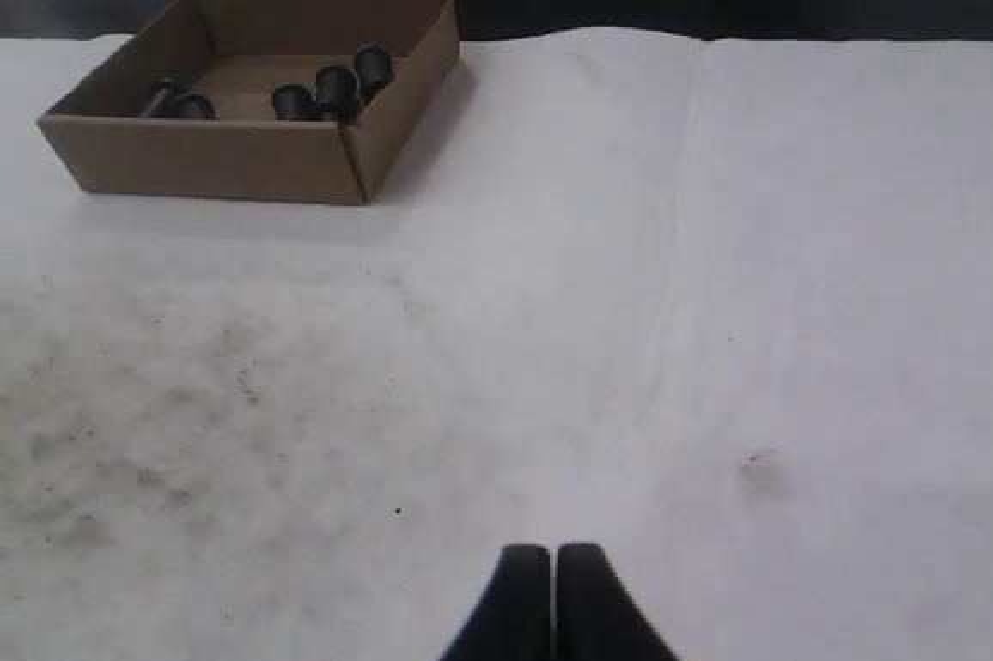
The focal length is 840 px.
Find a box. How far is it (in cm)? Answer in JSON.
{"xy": [222, 153], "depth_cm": 37.4}
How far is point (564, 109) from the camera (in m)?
0.412
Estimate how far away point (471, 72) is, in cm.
44.7
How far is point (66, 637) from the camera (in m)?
0.237
